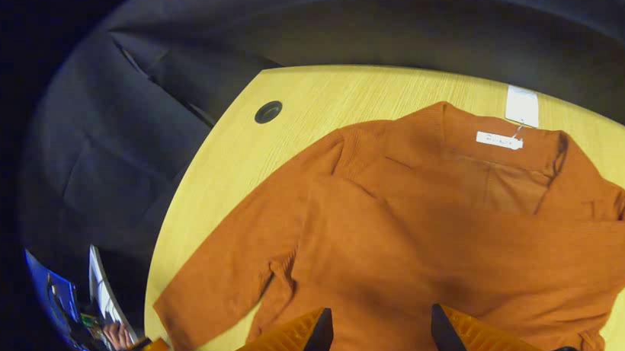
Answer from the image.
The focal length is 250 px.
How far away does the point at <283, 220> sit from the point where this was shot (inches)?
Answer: 10.9 inches
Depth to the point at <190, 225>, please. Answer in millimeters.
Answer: 380 millimeters
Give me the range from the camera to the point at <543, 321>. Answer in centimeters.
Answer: 10.5 centimeters
